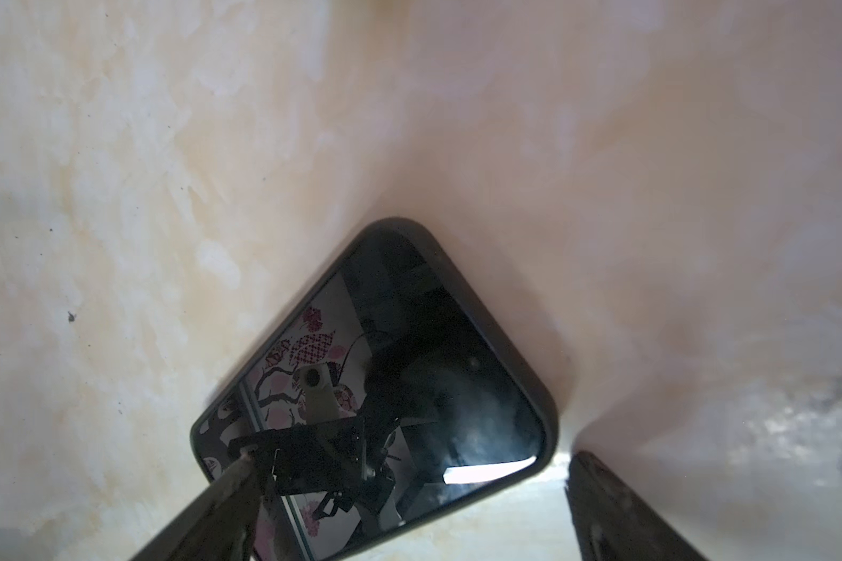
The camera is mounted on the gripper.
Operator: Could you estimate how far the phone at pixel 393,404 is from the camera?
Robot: roughly 0.106 m
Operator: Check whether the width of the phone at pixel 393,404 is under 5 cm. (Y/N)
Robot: N
